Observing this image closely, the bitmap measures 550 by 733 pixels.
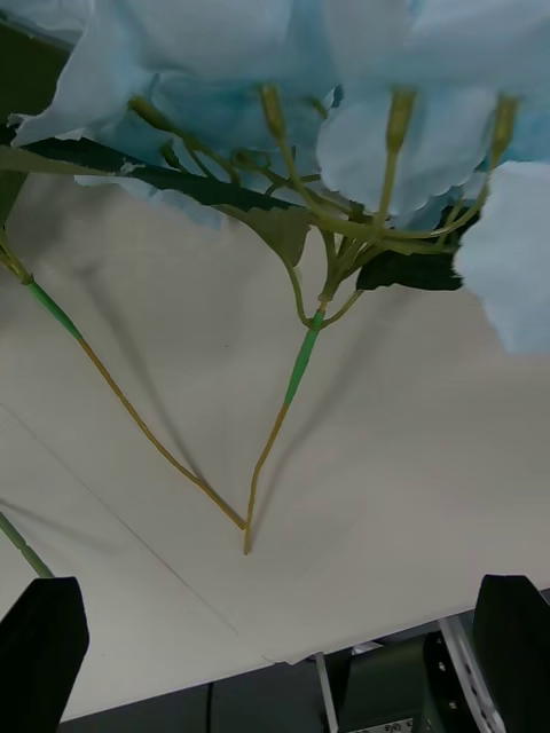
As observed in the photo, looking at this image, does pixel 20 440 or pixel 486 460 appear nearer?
pixel 486 460

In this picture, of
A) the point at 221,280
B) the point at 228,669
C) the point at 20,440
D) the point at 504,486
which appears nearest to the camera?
the point at 221,280

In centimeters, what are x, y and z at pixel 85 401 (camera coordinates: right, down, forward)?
(-9.8, 1.8, 23.9)

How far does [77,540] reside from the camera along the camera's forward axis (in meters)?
0.29

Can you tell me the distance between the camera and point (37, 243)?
0.20 metres

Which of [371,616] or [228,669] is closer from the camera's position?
[371,616]

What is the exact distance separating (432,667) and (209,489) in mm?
417

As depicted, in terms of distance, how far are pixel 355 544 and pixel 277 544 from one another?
4.6 cm

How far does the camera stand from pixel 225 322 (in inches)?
8.12

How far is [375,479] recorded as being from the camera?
0.772ft

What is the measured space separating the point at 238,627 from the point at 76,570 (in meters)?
0.12

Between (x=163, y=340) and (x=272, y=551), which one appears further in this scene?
(x=272, y=551)

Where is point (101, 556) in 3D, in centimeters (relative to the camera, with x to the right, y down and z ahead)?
(-11.1, 12.5, 29.6)

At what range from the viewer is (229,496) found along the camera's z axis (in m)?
0.26

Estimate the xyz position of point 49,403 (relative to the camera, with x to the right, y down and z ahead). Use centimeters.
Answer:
(-11.9, 1.9, 24.2)

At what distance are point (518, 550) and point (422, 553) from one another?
5.1cm

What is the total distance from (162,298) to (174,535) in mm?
153

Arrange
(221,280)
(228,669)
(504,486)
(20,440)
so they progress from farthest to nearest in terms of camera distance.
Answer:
(228,669) → (20,440) → (504,486) → (221,280)

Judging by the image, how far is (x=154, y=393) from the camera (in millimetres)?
230

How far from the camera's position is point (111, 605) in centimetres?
32.1

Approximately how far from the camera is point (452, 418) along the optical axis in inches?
8.38

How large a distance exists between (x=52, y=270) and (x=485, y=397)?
207mm

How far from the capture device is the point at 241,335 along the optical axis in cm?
20.8
